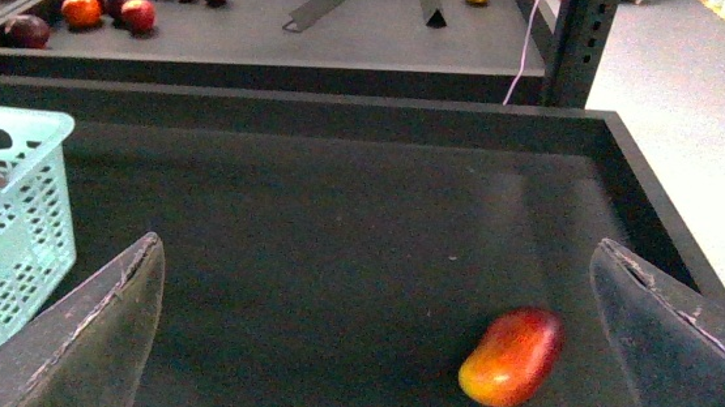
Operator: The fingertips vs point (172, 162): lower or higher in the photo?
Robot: lower
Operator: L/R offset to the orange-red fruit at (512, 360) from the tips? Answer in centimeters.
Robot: 14.6 cm to the right
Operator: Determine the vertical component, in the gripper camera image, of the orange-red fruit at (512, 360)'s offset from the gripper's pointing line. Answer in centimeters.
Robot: 32.4 cm down
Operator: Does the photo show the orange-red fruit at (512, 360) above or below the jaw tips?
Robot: below
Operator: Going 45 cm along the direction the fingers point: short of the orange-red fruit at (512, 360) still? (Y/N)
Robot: N
